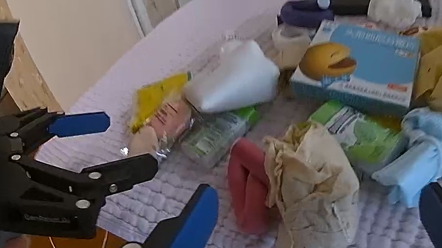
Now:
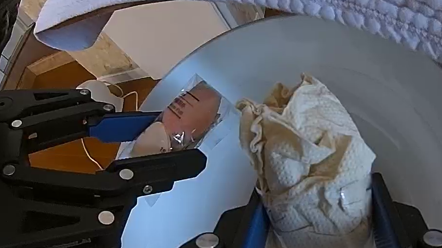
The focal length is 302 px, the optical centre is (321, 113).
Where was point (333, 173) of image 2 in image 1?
moved
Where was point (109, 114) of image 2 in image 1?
moved
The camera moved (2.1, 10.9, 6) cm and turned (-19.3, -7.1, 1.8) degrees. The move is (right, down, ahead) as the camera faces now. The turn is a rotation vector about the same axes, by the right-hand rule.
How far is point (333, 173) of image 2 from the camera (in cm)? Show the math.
Match in image 1: it moved, so can't triangulate
Depth: about 9.1 cm
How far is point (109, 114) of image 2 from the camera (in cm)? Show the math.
Match in image 1: it moved, so can't triangulate
Depth: about 14.6 cm
